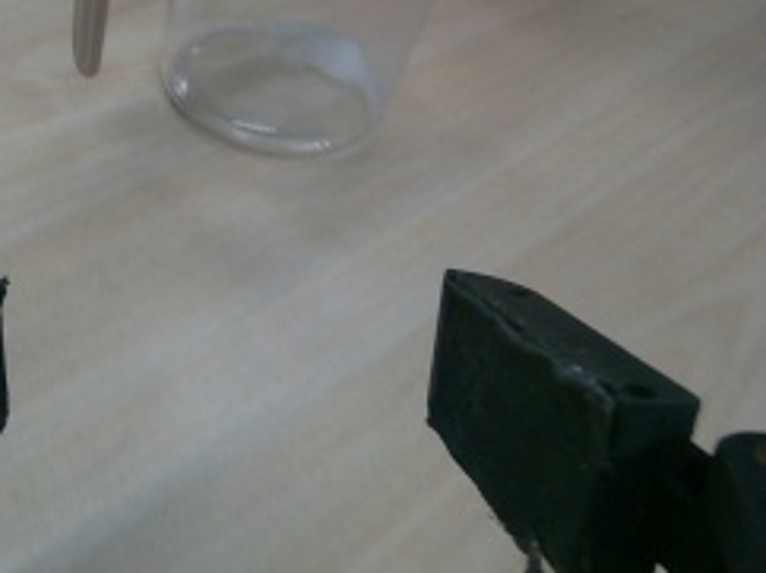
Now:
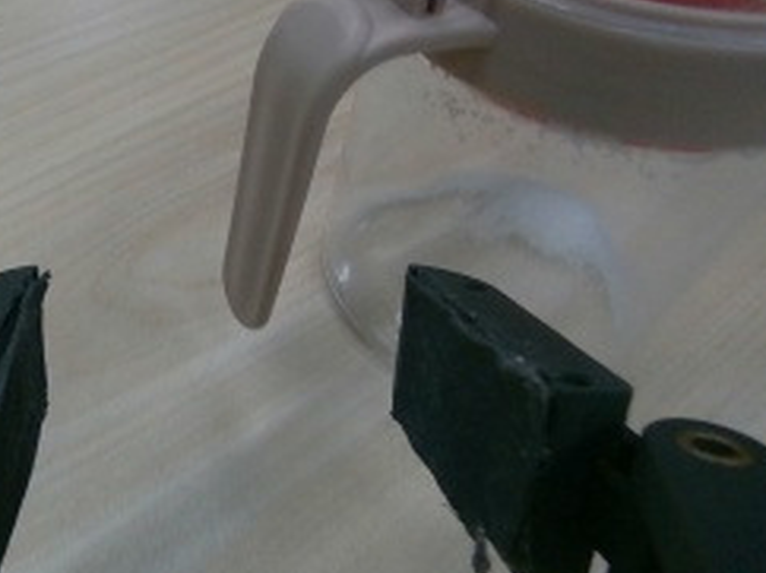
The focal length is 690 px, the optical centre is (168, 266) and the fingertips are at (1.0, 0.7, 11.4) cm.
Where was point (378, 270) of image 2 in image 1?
[207, 77]
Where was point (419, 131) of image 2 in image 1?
out of view
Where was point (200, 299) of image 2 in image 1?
[63, 84]
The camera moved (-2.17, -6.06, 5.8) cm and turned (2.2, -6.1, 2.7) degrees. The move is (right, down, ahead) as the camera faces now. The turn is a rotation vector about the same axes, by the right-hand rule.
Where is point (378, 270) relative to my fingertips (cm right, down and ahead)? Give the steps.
Match in image 1: (207, 77)
Lens distortion: small
With the camera's turn undone = (207, 77) rotated by (-2.2, 6.1, -2.7) degrees = (272, 100)
Disparity in y = 100 - 270 = -170 px
Pixels from centre = 100 - 266 = -166 px
Depth = (focal length * move down - pixels from centre * move ahead) / disparity = (690 * (-6.06) - (-166) * 5.8) / (-170) = (-4181.4 - (-962.8)) / (-170) = -3218.6 / (-170) = 18.9 cm
Right of the camera = (x - centre x) * depth / focal length = (378 - 168) * 18.9 / 690 = 5.8 cm
Down from the camera = (y - centre y) * depth / focal length = (270 - 266) * 18.9 / 690 = 0.1 cm
Offset = (right, down, depth) - fingertips = (5.8, 0.1, 18.9) - (1.0, 0.7, 11.4) = (4.8, -0.6, 7.5) cm
Would closing now pinch that exact spot? no
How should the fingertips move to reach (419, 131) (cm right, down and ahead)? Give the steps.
Match in image 1: out of view, so can't triangulate
Depth by eye: about 22.7 cm
Right of the camera = (x - centre x) * depth / focal length = (419 - 168) * 22.7 / 690 = 8.3 cm
Down from the camera = (y - centre y) * depth / focal length = (131 - 266) * 22.7 / 690 = -4.4 cm
Offset = (right, down, depth) - fingertips = (8.3, -4.4, 22.7) - (1.0, 0.7, 11.4) = (7.3, -5.1, 11.3) cm
Would closing now pinch that exact spot? no
